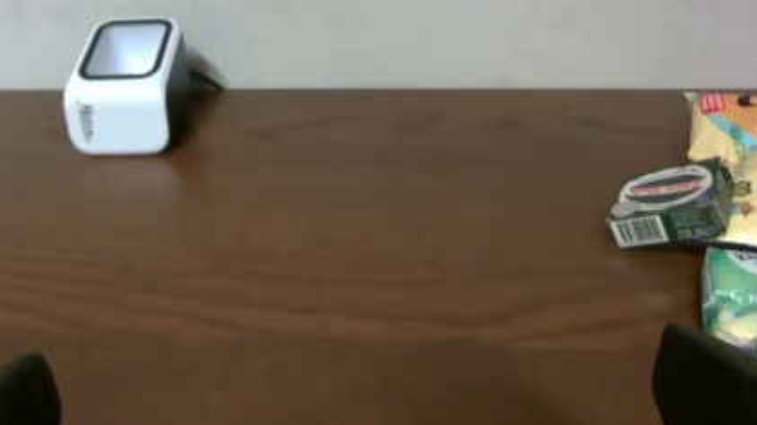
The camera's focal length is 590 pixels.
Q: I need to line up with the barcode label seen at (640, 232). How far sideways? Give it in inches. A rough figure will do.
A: right by 7 inches
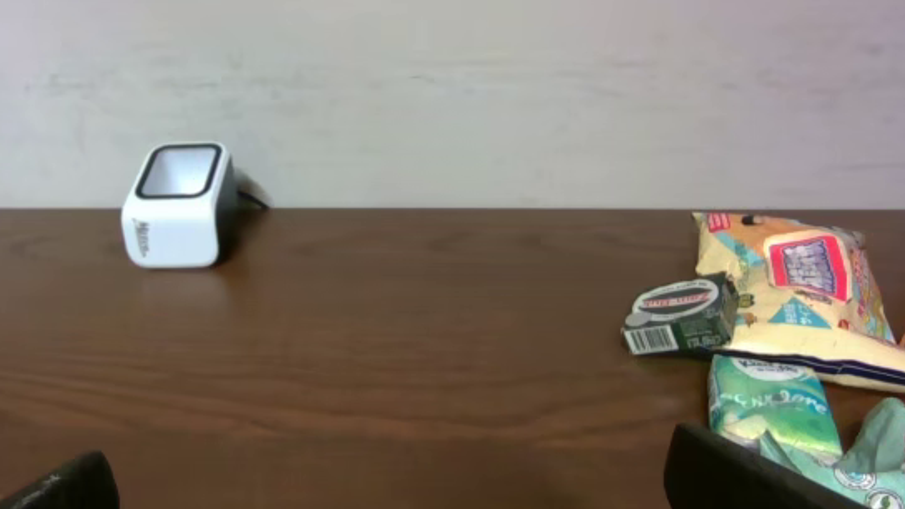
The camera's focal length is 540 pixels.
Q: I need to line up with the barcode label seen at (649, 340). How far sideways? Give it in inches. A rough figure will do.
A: right by 7 inches
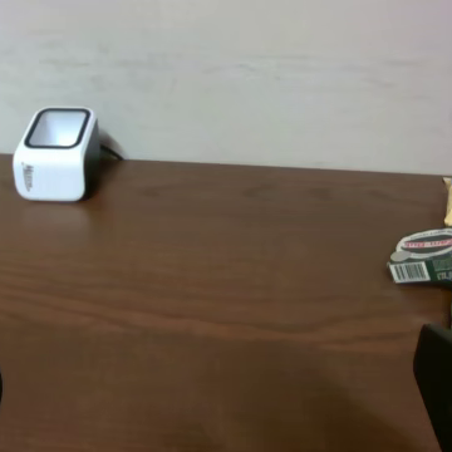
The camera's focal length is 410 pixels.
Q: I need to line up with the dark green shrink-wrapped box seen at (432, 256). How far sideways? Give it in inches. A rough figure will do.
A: right by 8 inches
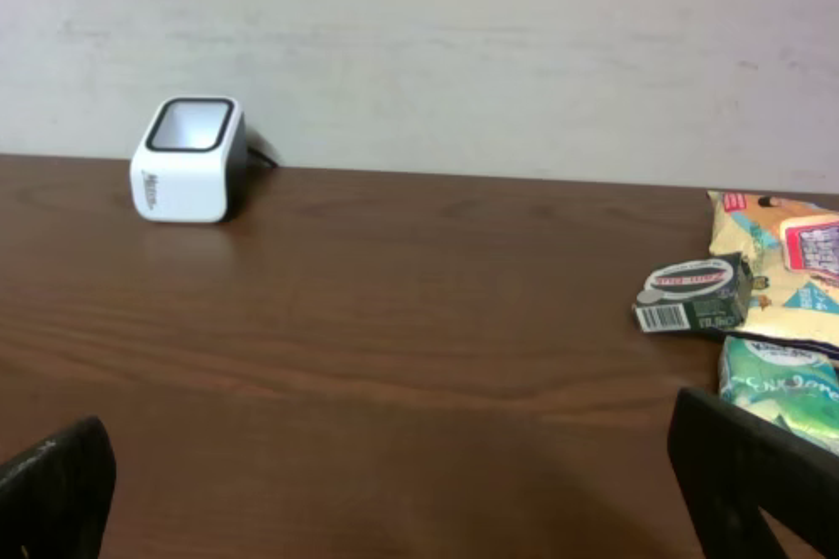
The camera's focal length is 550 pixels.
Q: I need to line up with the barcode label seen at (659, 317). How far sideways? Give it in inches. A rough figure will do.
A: right by 7 inches
